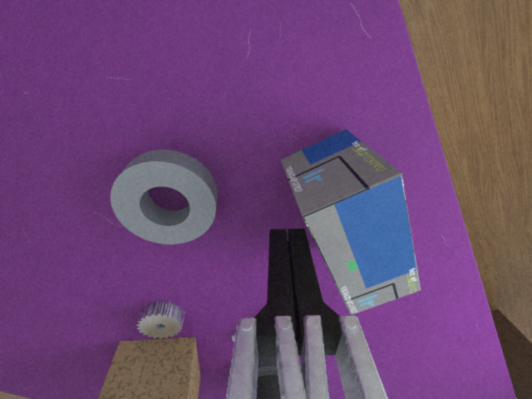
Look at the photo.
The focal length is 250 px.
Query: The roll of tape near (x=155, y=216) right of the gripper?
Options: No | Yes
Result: No
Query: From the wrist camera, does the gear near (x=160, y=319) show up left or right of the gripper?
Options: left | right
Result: left
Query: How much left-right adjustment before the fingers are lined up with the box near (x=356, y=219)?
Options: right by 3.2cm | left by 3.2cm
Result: right by 3.2cm
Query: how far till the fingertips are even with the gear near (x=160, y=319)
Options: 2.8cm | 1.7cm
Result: 1.7cm
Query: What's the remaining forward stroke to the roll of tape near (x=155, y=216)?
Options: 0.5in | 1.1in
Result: 1.1in
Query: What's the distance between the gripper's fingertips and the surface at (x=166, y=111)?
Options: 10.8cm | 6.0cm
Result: 10.8cm
